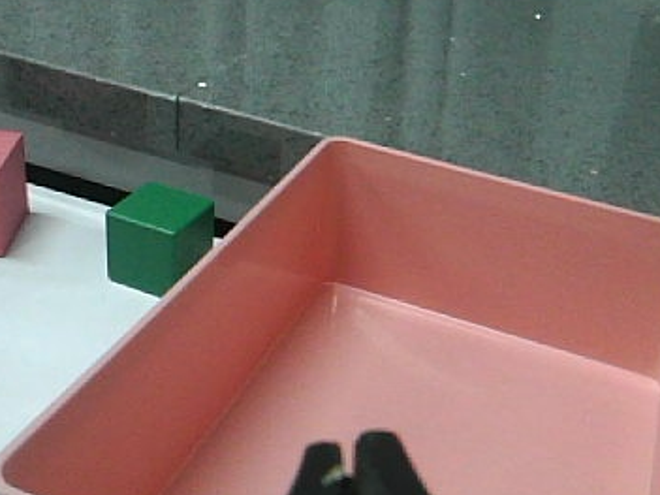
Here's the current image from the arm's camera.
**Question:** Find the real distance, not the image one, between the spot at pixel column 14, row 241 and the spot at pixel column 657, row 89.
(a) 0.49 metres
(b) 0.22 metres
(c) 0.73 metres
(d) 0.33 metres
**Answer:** a

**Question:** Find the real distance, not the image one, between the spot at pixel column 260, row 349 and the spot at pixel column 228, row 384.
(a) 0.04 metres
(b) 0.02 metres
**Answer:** a

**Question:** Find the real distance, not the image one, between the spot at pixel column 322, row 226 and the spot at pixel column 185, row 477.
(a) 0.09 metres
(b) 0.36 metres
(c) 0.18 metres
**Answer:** c

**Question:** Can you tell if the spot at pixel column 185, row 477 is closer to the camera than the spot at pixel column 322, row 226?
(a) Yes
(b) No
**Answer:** a

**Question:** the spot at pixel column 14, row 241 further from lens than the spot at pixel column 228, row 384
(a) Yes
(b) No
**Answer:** a

